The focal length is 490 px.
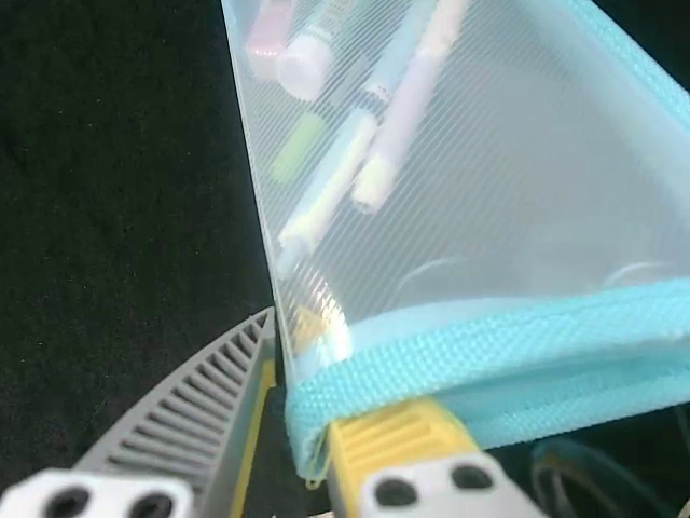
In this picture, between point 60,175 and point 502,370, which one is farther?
point 60,175

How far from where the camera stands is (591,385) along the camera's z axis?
4.37 inches

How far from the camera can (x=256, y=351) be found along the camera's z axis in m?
0.116

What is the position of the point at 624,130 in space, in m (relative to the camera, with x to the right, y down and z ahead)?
(0.101, -0.043, 0.171)

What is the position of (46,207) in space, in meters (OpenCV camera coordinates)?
(-0.140, -0.022, 0.240)

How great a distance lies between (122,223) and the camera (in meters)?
0.240

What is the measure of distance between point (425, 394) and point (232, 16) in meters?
0.198

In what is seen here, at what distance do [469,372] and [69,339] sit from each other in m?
0.224

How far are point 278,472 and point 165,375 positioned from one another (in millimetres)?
75

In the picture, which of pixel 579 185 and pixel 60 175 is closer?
pixel 579 185

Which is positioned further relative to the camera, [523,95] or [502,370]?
[523,95]

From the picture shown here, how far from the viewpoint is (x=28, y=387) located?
25.1 centimetres

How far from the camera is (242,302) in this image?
0.243 meters

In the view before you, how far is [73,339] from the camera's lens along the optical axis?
0.247 m

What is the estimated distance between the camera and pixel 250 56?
8.21 inches

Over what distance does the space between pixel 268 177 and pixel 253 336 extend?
0.075 meters

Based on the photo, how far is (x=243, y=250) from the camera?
0.240 m

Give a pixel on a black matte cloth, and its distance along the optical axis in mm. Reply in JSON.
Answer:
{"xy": [107, 162], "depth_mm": 237}
